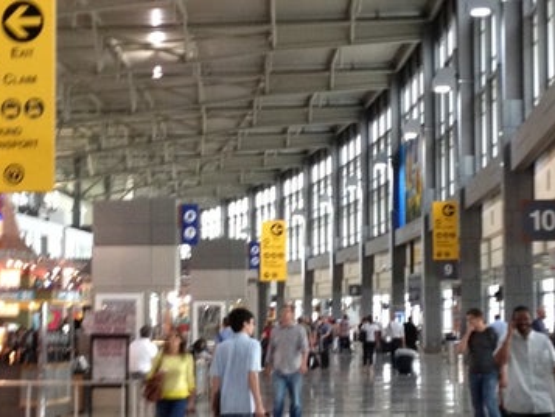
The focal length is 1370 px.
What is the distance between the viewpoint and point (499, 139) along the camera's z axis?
107 feet

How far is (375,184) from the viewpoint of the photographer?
61.6m

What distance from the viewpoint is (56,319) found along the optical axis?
113 ft

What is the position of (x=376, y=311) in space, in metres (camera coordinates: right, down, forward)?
(5.07, 5.27, 69.69)

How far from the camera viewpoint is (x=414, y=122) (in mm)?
41135

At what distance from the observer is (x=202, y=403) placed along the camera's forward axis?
77.8 ft

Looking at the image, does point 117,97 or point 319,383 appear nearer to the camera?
point 319,383

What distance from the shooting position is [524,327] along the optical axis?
39.1 ft

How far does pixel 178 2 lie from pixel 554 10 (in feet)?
32.8

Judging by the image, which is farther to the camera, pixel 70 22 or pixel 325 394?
pixel 70 22

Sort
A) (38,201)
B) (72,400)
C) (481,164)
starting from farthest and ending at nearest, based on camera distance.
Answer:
(38,201) → (481,164) → (72,400)

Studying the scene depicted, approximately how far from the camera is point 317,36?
4227 centimetres

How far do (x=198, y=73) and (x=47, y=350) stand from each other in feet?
70.8

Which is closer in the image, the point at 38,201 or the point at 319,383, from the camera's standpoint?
the point at 319,383

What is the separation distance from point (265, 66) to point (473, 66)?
8.65 m

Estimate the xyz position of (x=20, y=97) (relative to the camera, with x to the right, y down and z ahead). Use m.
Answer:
(-2.42, -1.05, 12.97)

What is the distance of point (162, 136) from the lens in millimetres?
59136

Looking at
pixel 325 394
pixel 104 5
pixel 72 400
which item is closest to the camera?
pixel 72 400

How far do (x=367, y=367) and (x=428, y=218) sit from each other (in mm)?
7758

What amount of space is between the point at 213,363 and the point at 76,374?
10.8 metres

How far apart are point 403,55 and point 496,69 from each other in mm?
15542

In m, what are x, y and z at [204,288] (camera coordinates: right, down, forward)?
(-2.22, 2.44, 41.72)

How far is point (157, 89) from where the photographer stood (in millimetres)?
49126
